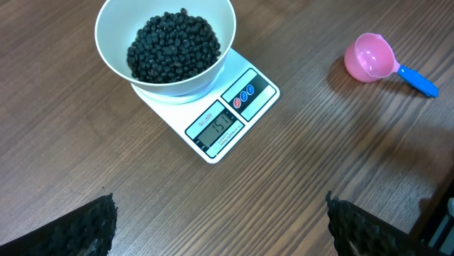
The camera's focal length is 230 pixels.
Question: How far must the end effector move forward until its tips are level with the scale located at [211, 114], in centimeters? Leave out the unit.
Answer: 23.0

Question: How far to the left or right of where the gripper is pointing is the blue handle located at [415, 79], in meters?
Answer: right 0.273

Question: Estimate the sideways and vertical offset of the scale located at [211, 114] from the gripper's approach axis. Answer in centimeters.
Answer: left 2.2, then down 5.4

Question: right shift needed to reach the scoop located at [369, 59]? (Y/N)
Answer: Y.

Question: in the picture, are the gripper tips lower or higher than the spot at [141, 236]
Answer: Higher.

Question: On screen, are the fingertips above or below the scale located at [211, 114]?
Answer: Below.

